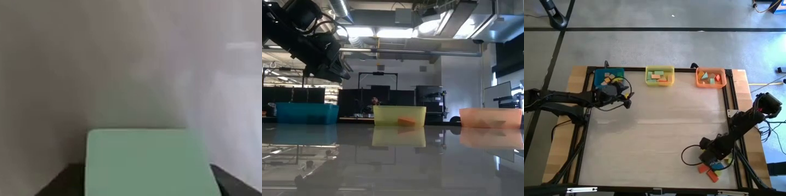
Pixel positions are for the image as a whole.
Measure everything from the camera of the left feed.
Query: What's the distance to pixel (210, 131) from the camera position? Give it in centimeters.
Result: 11 centimetres
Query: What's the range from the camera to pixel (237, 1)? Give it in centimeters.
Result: 9 centimetres
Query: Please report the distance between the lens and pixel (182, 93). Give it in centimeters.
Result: 10 centimetres
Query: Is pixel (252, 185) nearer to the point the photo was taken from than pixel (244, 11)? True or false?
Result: False
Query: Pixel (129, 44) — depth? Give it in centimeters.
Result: 10 centimetres
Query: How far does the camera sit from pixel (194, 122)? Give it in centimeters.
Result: 11 centimetres
